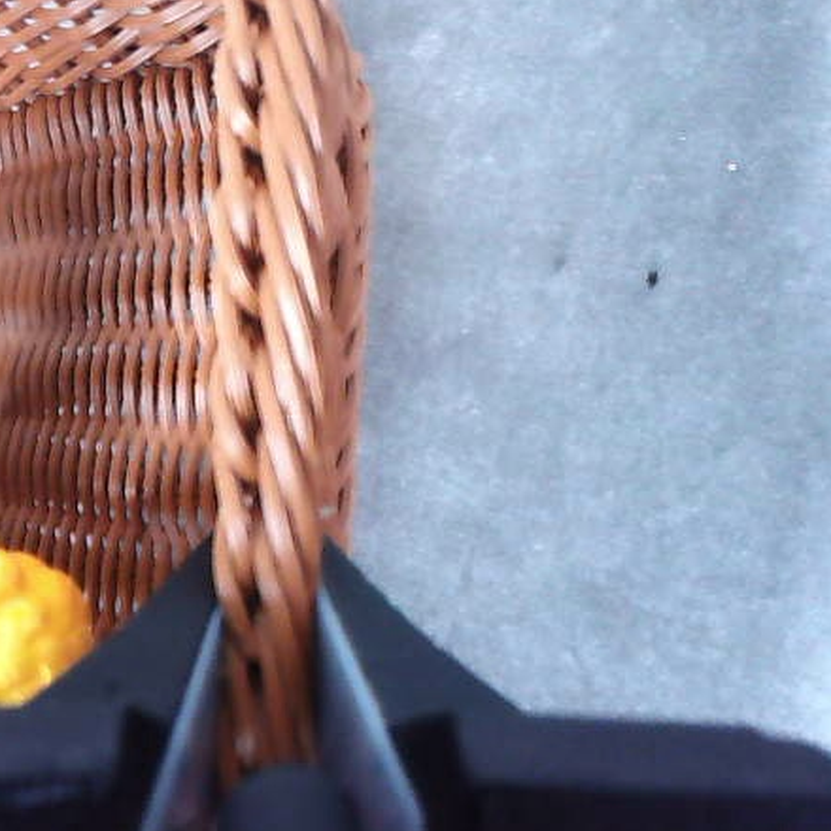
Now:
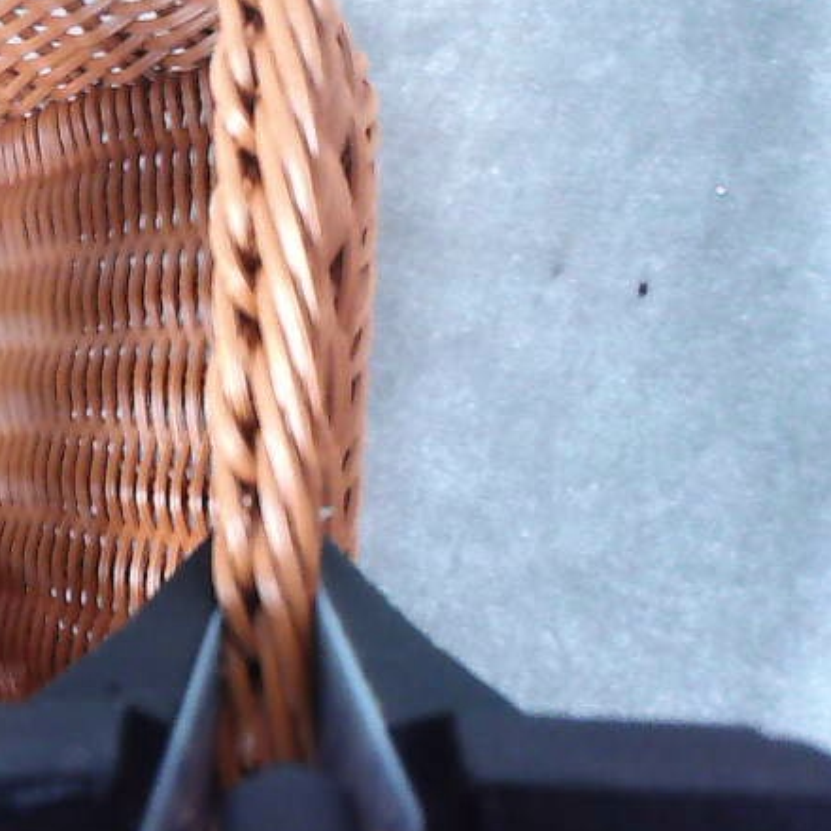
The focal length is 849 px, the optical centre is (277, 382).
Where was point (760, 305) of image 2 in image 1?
[781, 290]
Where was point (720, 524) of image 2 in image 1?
[747, 530]
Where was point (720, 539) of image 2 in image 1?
[748, 546]
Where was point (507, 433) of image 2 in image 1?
[514, 439]
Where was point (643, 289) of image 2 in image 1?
[652, 279]
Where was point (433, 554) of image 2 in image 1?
[442, 570]
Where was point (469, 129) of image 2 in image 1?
[459, 115]
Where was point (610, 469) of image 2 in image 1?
[626, 474]
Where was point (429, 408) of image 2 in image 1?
[431, 416]
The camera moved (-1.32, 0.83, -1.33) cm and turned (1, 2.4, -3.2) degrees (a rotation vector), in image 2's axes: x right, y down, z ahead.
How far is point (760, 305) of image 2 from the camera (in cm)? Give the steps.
Match in image 1: (781, 290)
Lens distortion: small
Without the rotation = (781, 290) rotated by (-1, -2.4, 3.2) degrees = (737, 334)
Parallax in y = 334 − 305 = 29 px
Pixels from centre = 334 − 382 = -48 px
Depth = (focal length × move down − pixels from centre × move ahead) ÷ parallax = (849 × 0.83 − (-48) × (-1.33)) ÷ 29 = (704.67 − 63.84) ÷ 29 = 640.83 ÷ 29 = 22.1 cm
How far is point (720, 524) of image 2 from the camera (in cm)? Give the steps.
Match in image 1: (747, 530)
Lens distortion: small
Without the rotation = (747, 530) rotated by (-1, -2.4, 3.2) degrees = (694, 567)
Parallax in y = 567 − 524 = 43 px
Pixels from centre = 567 − 382 = 185 px
Depth = (focal length × move down − pixels from centre × move ahead) ÷ parallax = (849 × 0.83 − 185 × (-1.33)) ÷ 43 = (704.67 − (-246.05)) ÷ 43 = 950.72 ÷ 43 = 22.1 cm
